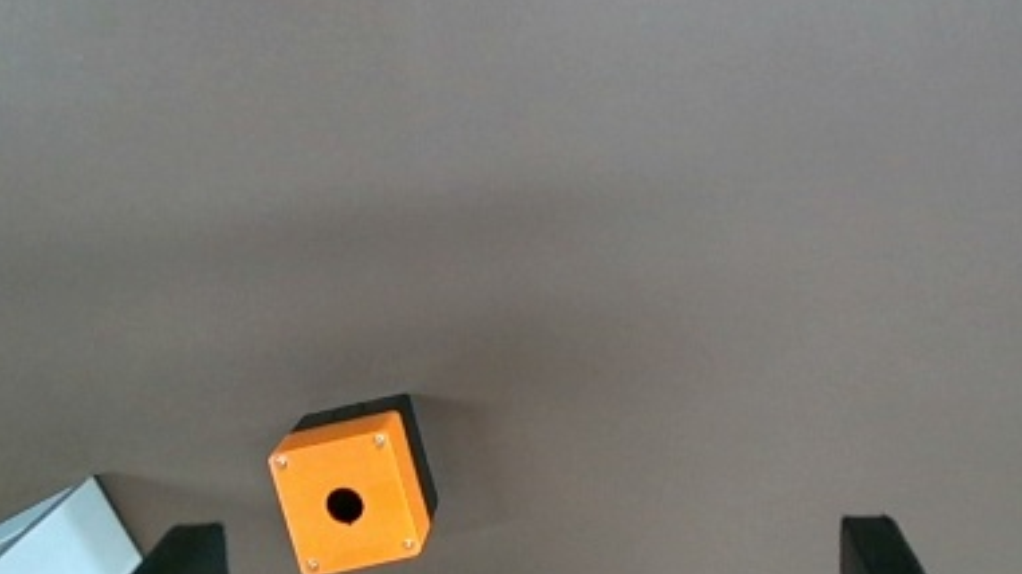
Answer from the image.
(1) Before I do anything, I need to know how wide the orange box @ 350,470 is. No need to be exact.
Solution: 8 cm, roughly.
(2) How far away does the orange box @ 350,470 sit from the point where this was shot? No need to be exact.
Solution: 59 cm from the camera.
